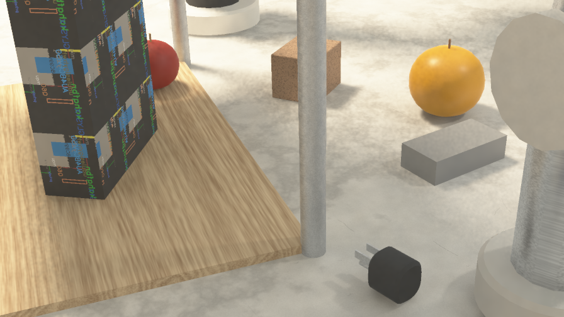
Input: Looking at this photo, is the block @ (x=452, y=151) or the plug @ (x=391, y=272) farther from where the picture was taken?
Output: block
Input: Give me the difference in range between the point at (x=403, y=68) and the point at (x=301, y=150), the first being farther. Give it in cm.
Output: 39.3
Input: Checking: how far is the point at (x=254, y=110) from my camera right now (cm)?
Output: 84.6
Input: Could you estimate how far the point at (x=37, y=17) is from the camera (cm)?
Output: 59.1
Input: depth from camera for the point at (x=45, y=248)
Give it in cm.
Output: 60.1
